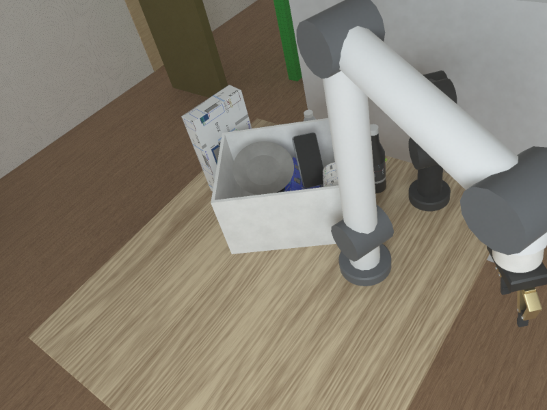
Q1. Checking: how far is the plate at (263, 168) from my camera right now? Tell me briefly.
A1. Looks like 1.43m.

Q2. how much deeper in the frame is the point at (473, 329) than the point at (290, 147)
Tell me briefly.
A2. Around 0.43m, I think.

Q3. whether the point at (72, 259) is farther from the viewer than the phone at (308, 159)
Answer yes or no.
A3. yes

